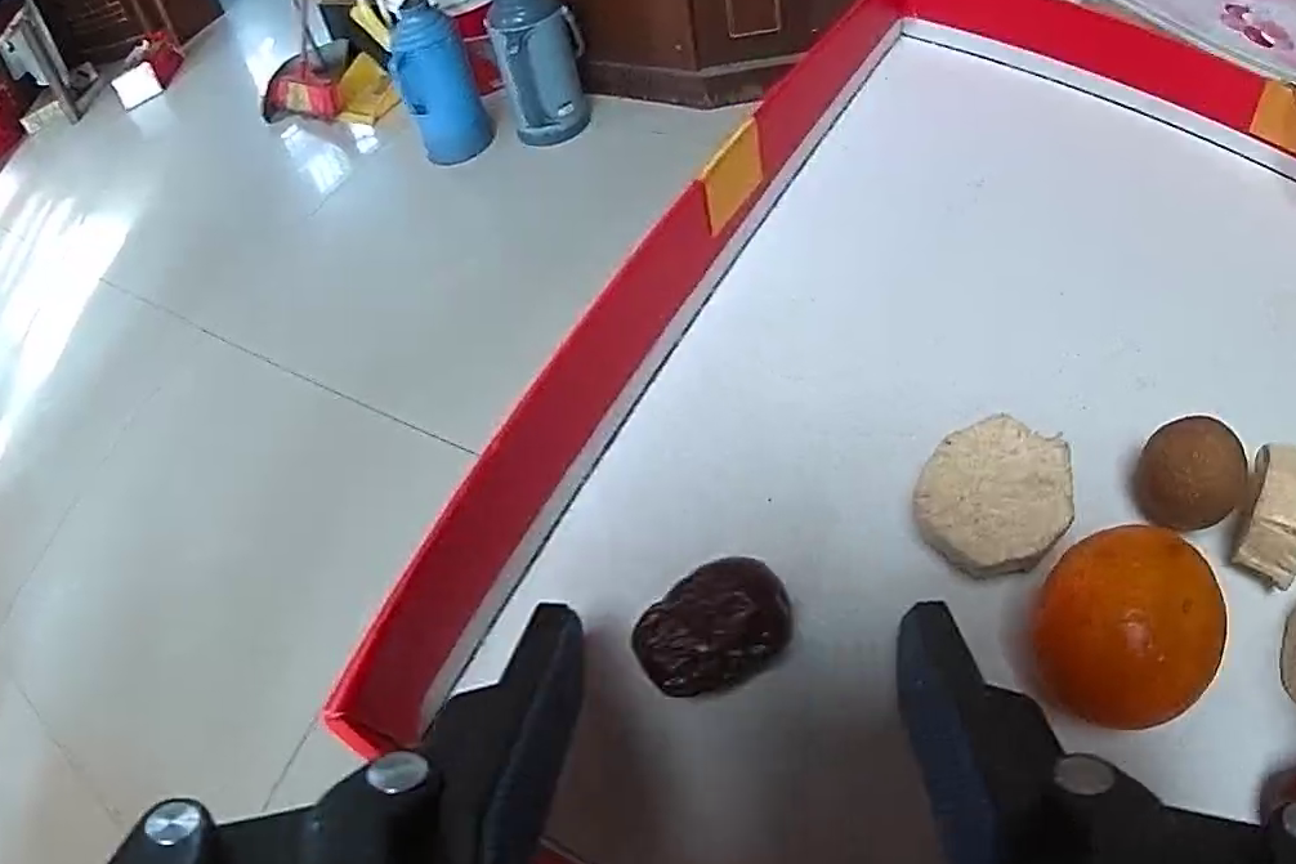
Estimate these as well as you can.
Question: Trimming the picture from its right side, which would disappear sooner: the wrinkled dark red date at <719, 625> or the orange at <1127, 619>?
Answer: The orange.

Question: A pointer held at the wrinkled dark red date should indicate the orange at <1127, 619>. Which way in the image does it aim horizontally, right or left?
Answer: Right.

